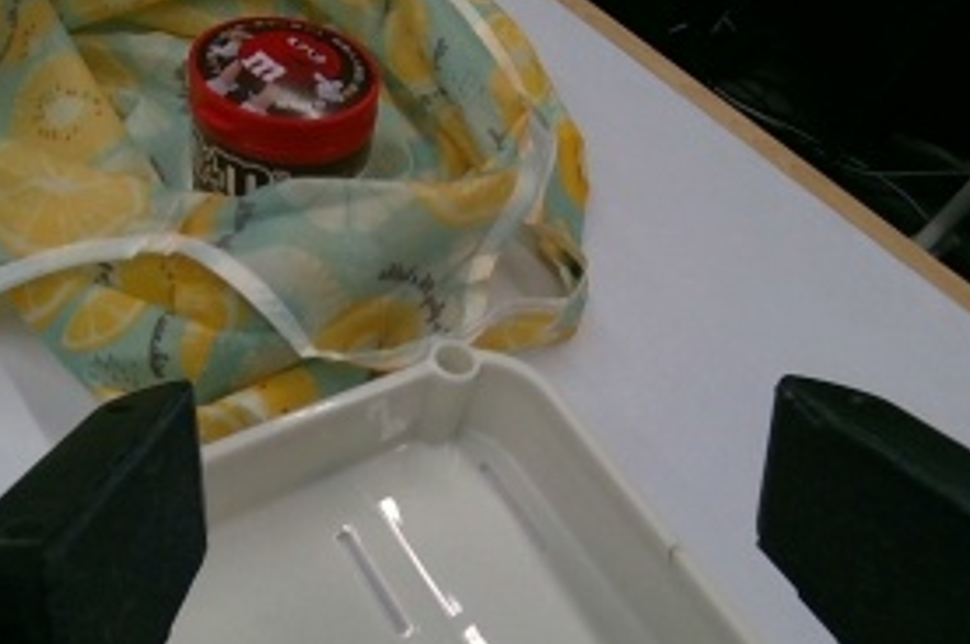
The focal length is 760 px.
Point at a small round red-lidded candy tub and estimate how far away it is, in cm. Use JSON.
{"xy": [281, 78], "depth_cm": 24.8}
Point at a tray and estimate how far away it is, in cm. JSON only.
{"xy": [453, 624], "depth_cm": 22.6}
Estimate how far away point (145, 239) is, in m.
0.225
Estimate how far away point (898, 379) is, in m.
0.340
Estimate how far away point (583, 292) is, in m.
0.286
